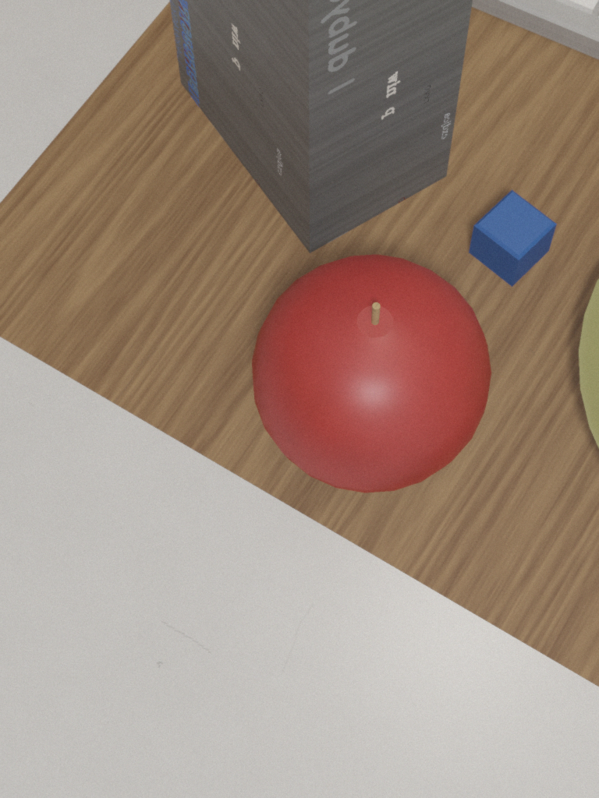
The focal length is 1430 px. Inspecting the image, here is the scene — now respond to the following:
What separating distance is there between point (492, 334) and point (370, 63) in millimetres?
120

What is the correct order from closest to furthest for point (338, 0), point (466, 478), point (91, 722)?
point (338, 0)
point (91, 722)
point (466, 478)

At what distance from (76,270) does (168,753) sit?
188 millimetres

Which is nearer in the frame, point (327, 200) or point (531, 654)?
point (531, 654)

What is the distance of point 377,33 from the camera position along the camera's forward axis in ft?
1.481

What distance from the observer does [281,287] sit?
541 millimetres

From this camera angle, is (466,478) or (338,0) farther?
(466,478)

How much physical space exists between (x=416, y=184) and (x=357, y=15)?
0.400 ft

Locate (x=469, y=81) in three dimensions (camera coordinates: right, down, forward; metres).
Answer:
(0.069, -0.129, 0.581)

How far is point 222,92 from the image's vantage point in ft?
1.762

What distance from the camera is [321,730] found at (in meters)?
0.470

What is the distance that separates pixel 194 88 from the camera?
567 mm

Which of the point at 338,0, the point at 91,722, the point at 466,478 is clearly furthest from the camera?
the point at 466,478

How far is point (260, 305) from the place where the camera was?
0.537 m

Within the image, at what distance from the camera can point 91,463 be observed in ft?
1.678

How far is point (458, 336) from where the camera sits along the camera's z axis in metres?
0.457

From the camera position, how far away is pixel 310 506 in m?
0.503

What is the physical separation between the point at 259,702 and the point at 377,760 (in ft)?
0.142

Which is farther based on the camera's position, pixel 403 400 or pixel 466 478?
pixel 466 478

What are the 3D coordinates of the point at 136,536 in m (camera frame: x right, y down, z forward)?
(-0.057, 0.048, 0.499)

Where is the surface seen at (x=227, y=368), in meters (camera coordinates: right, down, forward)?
(-0.027, -0.011, 0.526)

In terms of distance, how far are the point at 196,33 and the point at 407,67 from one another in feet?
0.302

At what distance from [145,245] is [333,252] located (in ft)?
0.237
